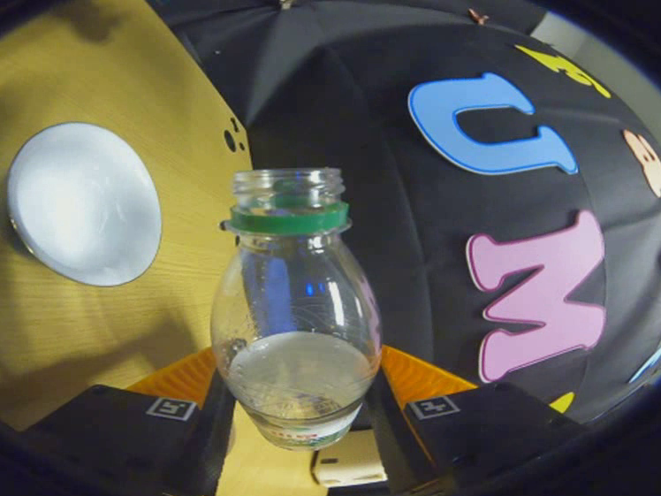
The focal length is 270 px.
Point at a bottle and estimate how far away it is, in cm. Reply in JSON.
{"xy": [294, 314], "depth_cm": 8.4}
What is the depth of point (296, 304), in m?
0.084
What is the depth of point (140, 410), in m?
0.060
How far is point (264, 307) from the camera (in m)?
0.084
